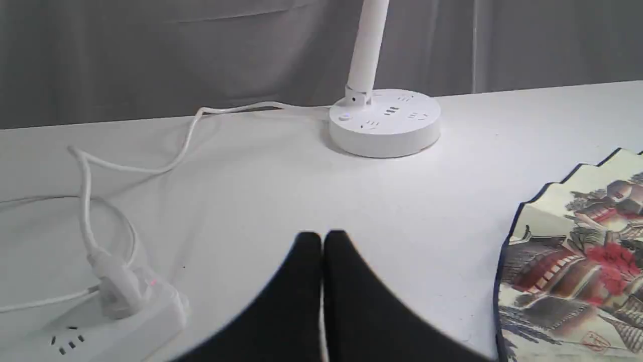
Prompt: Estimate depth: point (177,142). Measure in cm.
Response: approx. 65 cm

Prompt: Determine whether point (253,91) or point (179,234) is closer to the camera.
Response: point (179,234)

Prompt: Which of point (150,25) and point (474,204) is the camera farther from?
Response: point (150,25)

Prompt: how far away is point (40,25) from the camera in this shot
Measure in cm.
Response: approx. 136 cm

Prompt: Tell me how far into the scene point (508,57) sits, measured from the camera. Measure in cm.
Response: approx. 138 cm

